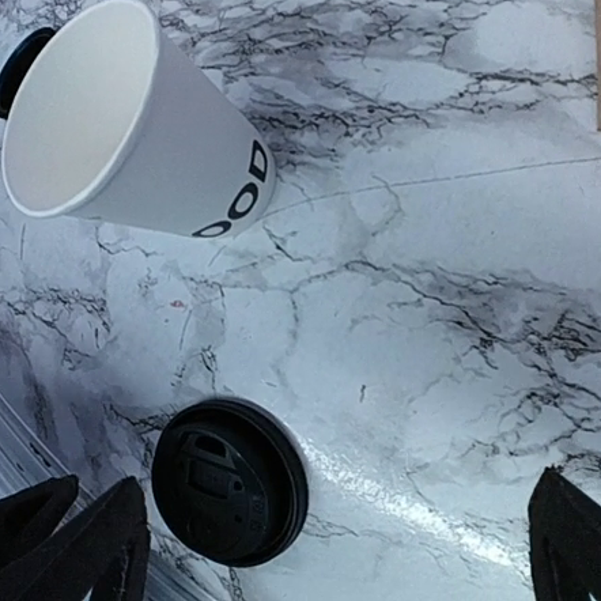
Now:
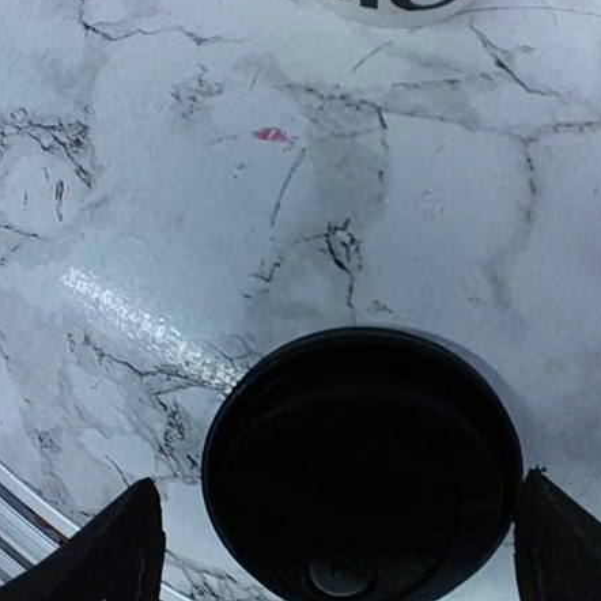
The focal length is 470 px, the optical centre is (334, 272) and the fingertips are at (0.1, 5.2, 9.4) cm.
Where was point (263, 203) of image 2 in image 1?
[176, 339]
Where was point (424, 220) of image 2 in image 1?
[242, 343]
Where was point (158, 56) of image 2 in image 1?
[131, 263]
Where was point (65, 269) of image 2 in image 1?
[101, 372]
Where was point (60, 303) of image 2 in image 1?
[100, 389]
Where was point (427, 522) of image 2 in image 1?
[235, 500]
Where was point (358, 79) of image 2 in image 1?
[211, 270]
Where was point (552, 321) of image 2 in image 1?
[313, 395]
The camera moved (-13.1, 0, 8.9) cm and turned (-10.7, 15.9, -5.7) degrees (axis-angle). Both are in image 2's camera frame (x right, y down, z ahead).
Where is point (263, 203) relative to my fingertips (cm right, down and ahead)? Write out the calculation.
Same point in image 1: (176, 339)
Lens distortion: small
With the camera's turn undone = (176, 339) rotated by (10.7, -15.9, 5.7) degrees = (10, 228)
Shift in x = 10 - 263 = -253 px
Pixels from centre = 10 - 334 = -324 px
Depth = (focal length · move right - pixels from centre · move ahead) / shift = (470 · (-13.1) - (-324) · 8.9) / (-253) = (-6157 - (-2883.6)) / (-253) = -3273.4 / (-253) = 12.9 cm
Right of the camera = (x - centre x) · depth / focal length = (263 - 334) · 12.9 / 470 = -1.9 cm
Down from the camera = (y - centre y) · depth / focal length = (203 - 272) · 12.9 / 470 = -1.9 cm
From the fingertips = (right, down, depth) - fingertips = (-1.9, -1.9, 12.9) - (0.1, 5.2, 9.4) = (-2.0, -7.1, 3.5) cm
Between the fingers? no
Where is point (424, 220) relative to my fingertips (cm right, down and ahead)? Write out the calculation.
Same point in image 1: (242, 343)
Lens distortion: small
With the camera's turn undone = (242, 343) rotated by (10.7, -15.9, 5.7) degrees = (93, 240)
Shift in x = 93 - 424 = -331 px
Pixels from centre = 93 - 334 = -241 px
Depth = (focal length · move right - pixels from centre · move ahead) / shift = (470 · (-13.1) - (-241) · 8.9) / (-331) = (-6157 - (-2144.9)) / (-331) = -4012.1 / (-331) = 12.1 cm
Right of the camera = (x - centre x) · depth / focal length = (424 - 334) · 12.1 / 470 = 2.3 cm
Down from the camera = (y - centre y) · depth / focal length = (220 - 272) · 12.1 / 470 = -1.3 cm
From the fingertips = (right, down, depth) - fingertips = (2.3, -1.3, 12.1) - (0.1, 5.2, 9.4) = (2.2, -6.5, 2.7) cm
Between the fingers? no
